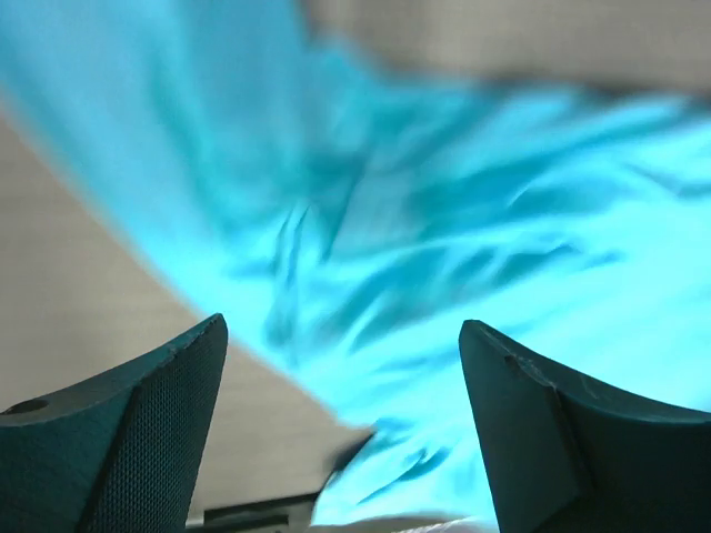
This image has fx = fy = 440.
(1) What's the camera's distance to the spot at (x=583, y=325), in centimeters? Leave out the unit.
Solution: 28.6
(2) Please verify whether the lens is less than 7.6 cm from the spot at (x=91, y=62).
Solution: No.
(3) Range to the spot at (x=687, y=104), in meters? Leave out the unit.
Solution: 0.186
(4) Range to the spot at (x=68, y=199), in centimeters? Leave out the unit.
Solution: 15.9
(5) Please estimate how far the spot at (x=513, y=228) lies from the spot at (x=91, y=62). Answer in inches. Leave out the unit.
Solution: 7.2
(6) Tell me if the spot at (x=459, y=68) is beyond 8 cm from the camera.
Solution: Yes.
